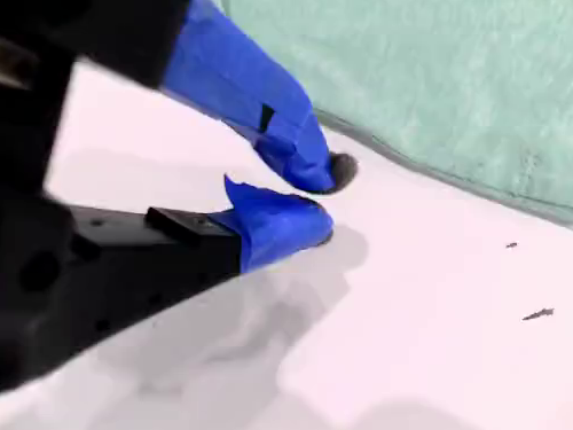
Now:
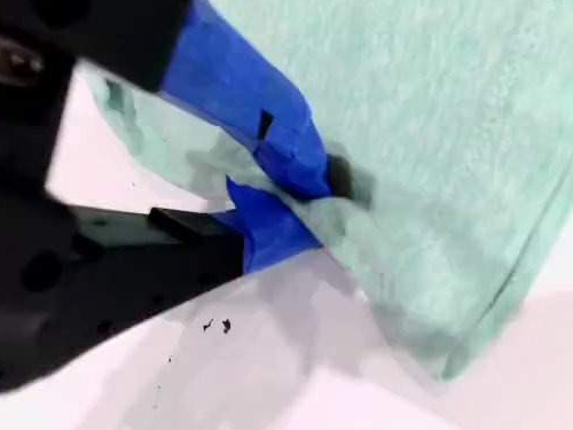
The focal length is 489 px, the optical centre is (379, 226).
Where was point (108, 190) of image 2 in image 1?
[111, 128]
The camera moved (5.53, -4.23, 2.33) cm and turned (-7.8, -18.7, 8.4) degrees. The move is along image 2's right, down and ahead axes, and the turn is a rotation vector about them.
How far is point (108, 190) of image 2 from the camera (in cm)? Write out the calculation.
In image 1: (111, 128)
Lens distortion: too large to triangulate
Depth ≈ 18.1 cm
